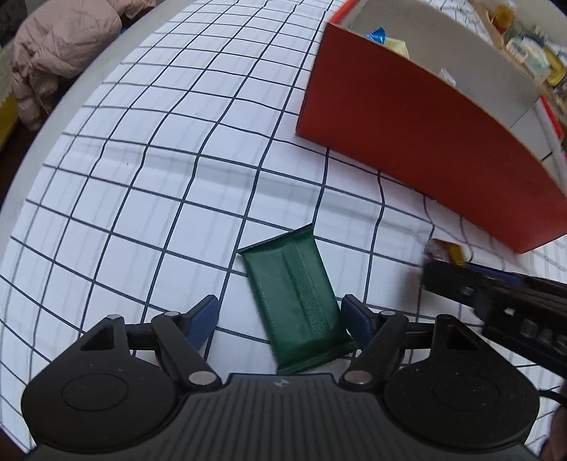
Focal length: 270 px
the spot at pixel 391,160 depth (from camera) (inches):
8
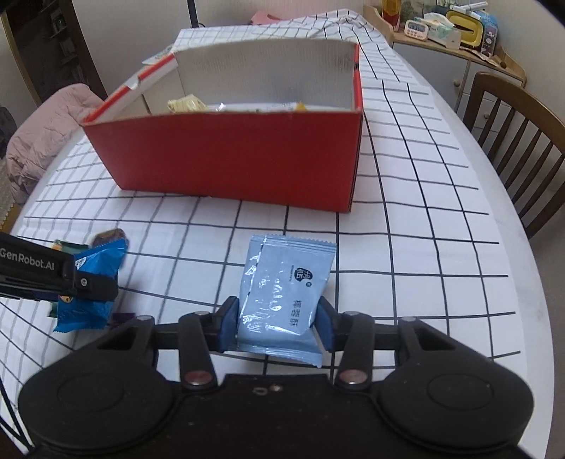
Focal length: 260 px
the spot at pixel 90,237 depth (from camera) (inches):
10
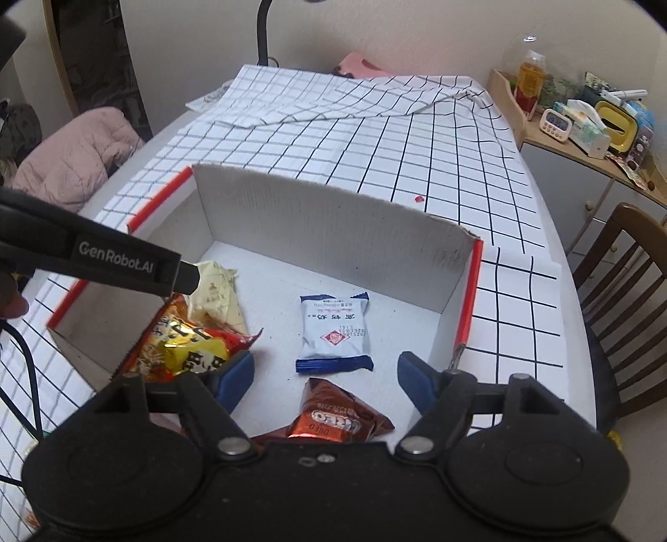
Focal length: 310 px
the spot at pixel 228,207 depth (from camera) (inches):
12
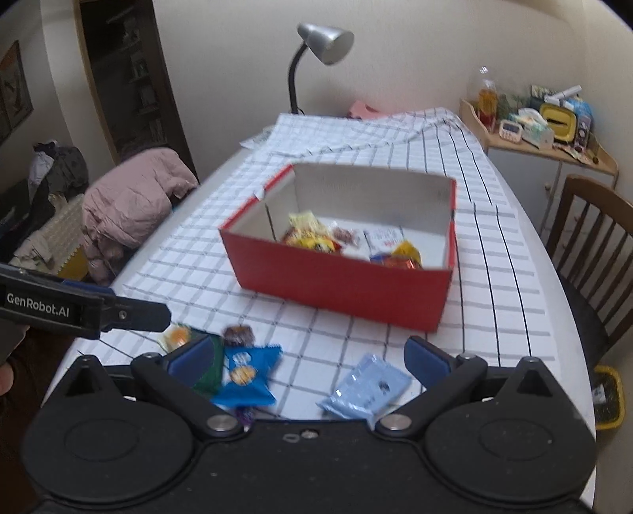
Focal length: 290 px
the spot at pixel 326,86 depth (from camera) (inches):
40
